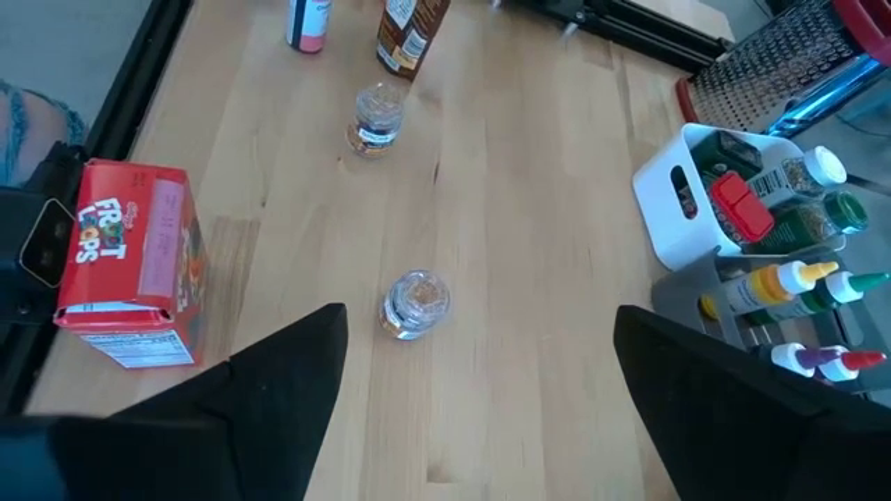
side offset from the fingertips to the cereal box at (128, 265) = Left 13.9 cm
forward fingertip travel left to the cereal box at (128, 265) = 7.3 cm
